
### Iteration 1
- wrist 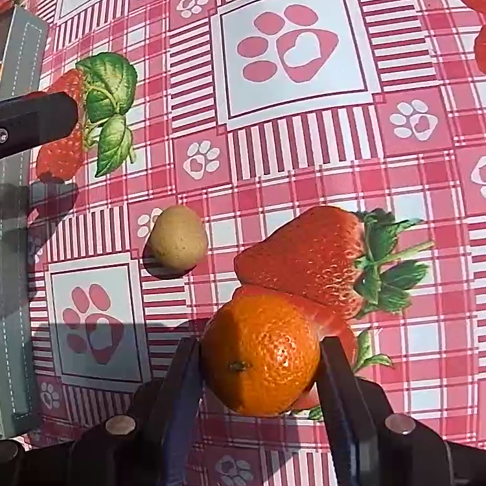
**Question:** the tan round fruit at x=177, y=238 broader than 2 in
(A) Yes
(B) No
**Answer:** B


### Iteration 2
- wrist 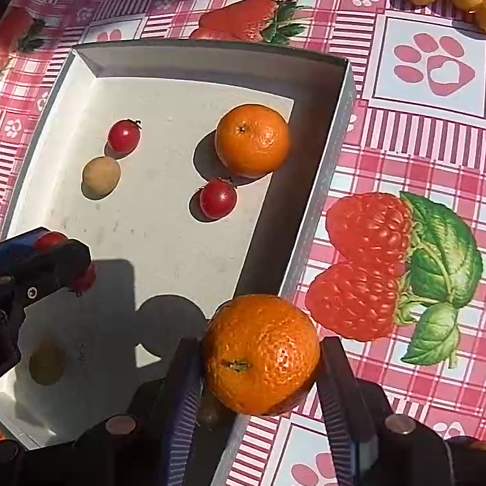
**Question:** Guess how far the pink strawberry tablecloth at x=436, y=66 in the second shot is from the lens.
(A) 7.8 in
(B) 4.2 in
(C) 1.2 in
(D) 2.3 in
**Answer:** A

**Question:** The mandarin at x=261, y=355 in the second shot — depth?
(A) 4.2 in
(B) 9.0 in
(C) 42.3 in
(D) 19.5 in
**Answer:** A

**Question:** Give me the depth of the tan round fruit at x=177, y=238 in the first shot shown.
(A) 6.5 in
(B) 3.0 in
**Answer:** A

